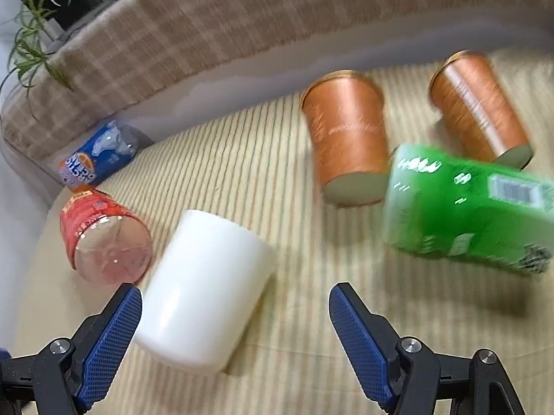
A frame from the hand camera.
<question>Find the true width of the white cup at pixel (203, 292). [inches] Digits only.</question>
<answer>2.7</answer>
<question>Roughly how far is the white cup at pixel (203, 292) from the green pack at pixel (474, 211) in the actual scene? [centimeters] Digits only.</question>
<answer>15.6</answer>
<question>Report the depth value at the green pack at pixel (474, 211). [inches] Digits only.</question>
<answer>4.5</answer>
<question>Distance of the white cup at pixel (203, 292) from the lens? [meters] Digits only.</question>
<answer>0.160</answer>
